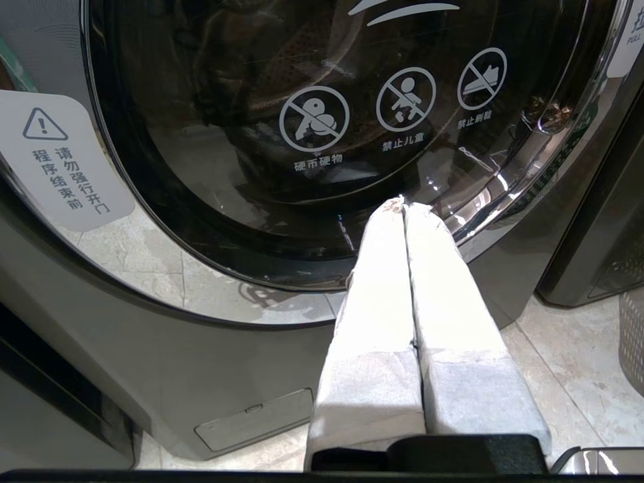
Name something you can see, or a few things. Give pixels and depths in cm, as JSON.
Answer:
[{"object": "dryer door", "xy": [337, 134], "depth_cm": 34.6}]

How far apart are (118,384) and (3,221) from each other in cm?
25.0

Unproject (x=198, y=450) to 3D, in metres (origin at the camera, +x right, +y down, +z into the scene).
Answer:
(-0.184, 0.314, 0.675)

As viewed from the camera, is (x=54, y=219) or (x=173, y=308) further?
(x=173, y=308)

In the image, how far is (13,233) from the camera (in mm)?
313

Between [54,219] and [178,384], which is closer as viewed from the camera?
[54,219]

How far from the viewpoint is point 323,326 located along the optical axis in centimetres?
51.5

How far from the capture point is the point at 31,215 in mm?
306

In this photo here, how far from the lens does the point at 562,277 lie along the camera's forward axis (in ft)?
2.54

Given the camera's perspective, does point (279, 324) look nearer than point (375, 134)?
No

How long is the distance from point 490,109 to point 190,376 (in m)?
0.42

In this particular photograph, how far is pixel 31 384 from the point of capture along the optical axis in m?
0.49

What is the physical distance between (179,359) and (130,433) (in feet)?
1.05

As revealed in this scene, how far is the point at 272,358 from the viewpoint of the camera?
21.18 inches

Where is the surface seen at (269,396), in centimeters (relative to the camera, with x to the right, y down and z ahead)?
(-7.1, 21.3, 61.1)

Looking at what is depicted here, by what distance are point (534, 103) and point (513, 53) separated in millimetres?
79

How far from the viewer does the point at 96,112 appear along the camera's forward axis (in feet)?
0.88

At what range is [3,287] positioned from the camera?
35.6 centimetres
